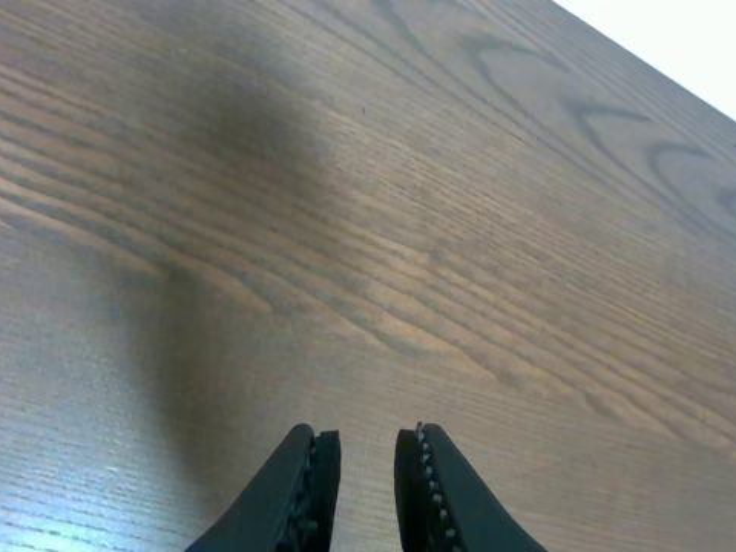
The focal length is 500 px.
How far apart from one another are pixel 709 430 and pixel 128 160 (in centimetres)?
48.3

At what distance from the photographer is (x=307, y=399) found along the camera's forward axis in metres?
0.285

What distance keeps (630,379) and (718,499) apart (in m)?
0.130

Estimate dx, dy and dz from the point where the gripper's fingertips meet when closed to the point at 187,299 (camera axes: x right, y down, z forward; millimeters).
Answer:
(-97, -21, 175)

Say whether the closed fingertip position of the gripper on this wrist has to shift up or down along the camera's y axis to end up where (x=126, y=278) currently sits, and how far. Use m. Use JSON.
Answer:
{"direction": "up", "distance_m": 0.033}

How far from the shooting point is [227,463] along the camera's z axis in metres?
0.261

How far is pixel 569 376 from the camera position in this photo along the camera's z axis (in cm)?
36.6

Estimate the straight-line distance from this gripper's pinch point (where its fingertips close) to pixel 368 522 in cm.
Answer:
21.8

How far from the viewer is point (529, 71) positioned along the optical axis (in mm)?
417

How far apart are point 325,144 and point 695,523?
0.405 metres

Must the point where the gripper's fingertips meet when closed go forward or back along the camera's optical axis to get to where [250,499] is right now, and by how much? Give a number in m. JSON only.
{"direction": "back", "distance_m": 0.030}

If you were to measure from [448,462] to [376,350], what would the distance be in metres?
0.232

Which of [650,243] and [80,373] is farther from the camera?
[650,243]

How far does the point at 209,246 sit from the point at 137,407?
0.092 meters

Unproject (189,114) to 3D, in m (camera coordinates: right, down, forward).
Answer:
(-0.105, -0.095, 0.292)

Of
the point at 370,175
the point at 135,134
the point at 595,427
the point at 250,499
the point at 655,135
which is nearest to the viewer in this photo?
the point at 250,499

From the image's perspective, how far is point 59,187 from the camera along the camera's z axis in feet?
0.840

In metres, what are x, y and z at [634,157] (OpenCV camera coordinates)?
(0.241, -0.108, 0.449)

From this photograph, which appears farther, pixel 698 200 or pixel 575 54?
pixel 698 200

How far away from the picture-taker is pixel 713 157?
500 millimetres

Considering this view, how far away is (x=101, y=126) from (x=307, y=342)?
0.165 meters

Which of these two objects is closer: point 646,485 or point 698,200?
point 646,485

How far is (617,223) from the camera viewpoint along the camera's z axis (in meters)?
0.422

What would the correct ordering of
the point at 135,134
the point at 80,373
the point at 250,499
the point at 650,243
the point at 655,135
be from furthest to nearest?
the point at 655,135, the point at 650,243, the point at 135,134, the point at 80,373, the point at 250,499

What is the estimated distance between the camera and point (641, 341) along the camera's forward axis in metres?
0.404

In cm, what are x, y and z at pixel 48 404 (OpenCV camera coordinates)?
(-15.2, 6.1, 23.5)

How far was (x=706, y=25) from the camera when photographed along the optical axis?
0.438m
